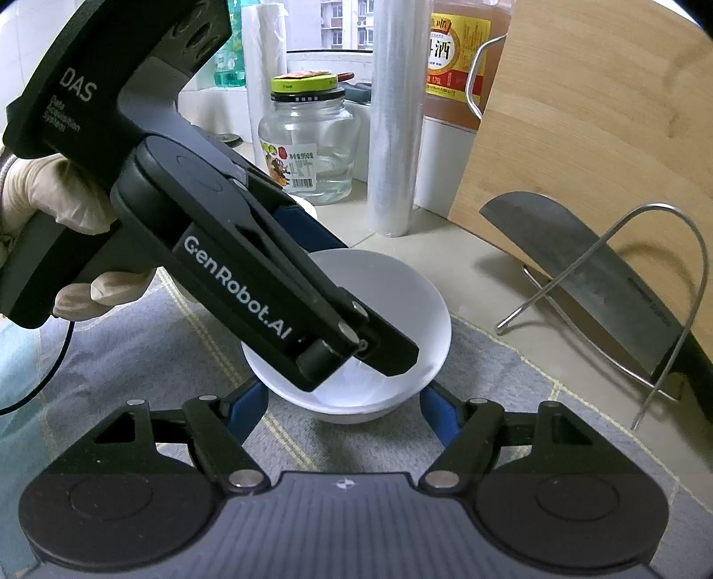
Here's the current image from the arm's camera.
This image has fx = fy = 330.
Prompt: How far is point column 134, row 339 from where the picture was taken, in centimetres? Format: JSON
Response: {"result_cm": 22.4}

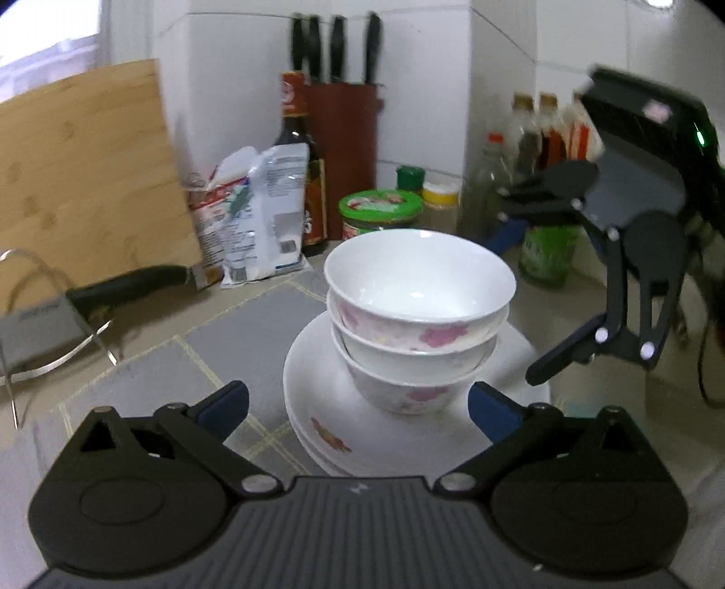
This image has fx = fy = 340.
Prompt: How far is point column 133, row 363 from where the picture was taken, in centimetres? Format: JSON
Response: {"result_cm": 25.0}

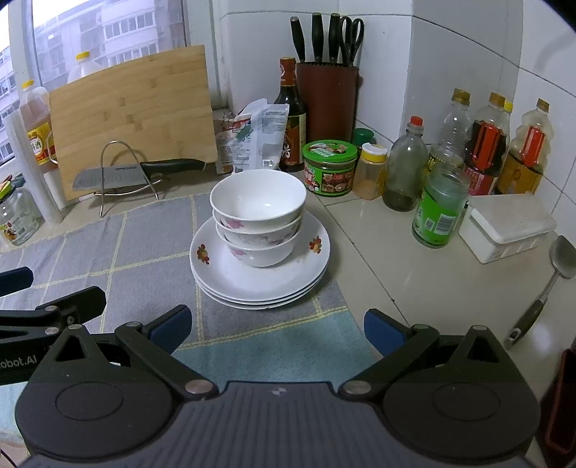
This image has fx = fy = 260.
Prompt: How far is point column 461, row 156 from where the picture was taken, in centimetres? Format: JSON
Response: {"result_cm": 38.8}

